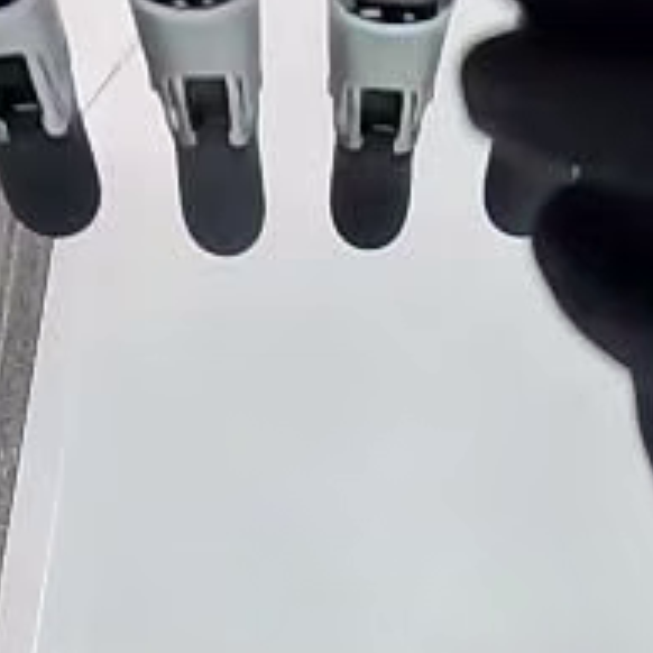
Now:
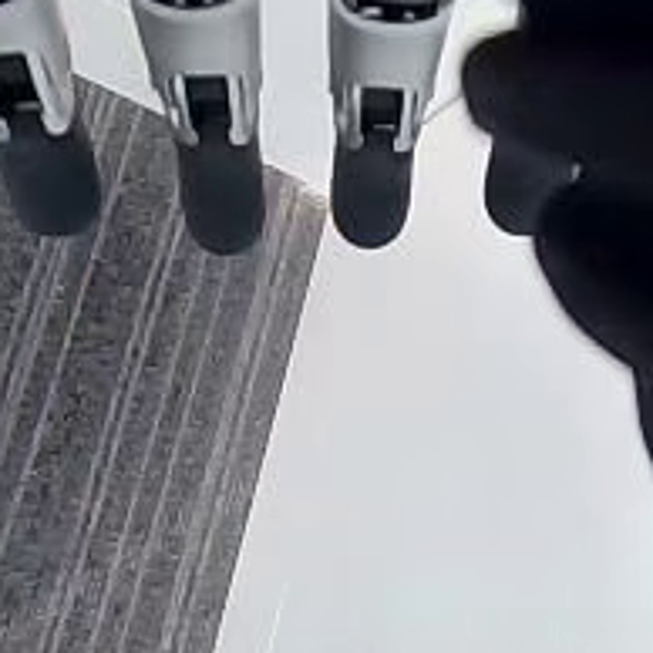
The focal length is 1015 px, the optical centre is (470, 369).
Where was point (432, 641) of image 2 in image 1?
[184, 572]
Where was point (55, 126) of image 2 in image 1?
on the gripper
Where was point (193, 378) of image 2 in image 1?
out of view
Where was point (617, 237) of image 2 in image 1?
on the gripper
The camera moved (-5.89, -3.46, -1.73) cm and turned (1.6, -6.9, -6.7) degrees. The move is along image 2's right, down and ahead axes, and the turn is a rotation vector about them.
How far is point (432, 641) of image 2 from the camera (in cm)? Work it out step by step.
Match in image 1: (184, 572)
Lens distortion: small
With the camera's turn undone = (184, 572) rotated by (-1.6, 6.9, 6.7) degrees = (288, 569)
Parallax in x = 288 − 432 = -144 px
Pixels from centre = 288 − 470 = -182 px
Depth = (focal length × move right − pixels from centre × move ahead) / parallax = (1015 × (-5.89) − (-182) × (-1.73)) / (-144) = (-5978.35 − 314.86) / (-144) = -6293.21 / (-144) = 43.7 cm
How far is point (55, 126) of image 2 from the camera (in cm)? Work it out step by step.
Match in image 1: it moves with the camera, so can't triangulate
Depth by eye ≈ 15.5 cm
